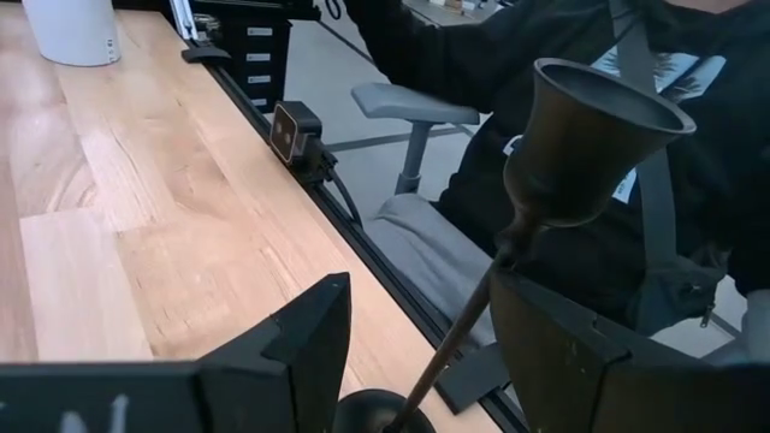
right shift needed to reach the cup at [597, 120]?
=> yes
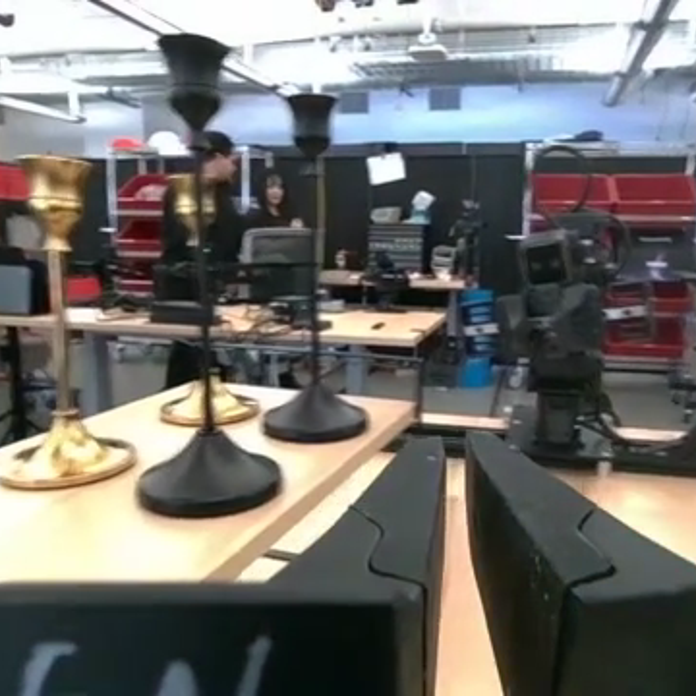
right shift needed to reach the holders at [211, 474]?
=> no
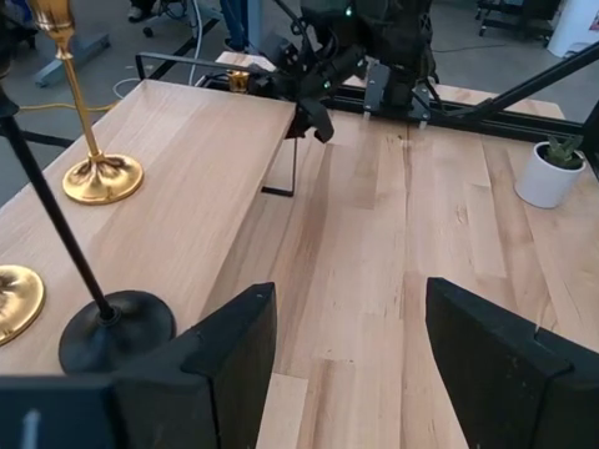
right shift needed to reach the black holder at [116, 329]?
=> no
